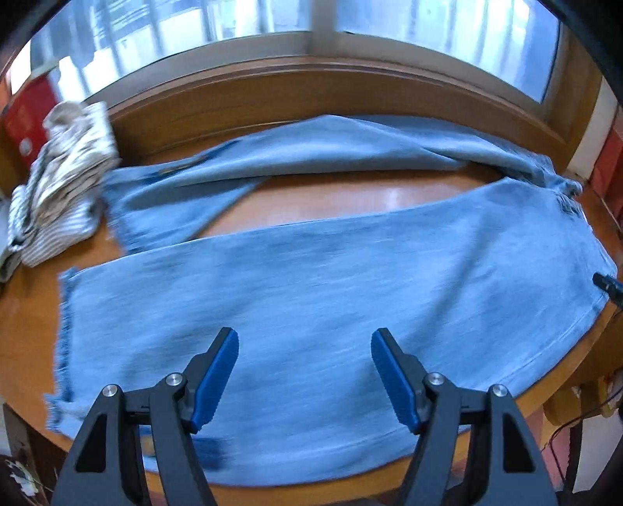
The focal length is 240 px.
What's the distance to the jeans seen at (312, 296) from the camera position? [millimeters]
About 160 mm
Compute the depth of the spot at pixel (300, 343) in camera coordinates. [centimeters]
About 14.3 cm
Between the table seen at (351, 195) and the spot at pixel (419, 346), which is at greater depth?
The table seen at (351, 195)
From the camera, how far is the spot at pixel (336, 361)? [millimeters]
About 137 mm
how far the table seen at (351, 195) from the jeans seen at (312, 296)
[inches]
About 4.2 in
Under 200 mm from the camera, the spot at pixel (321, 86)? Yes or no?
No
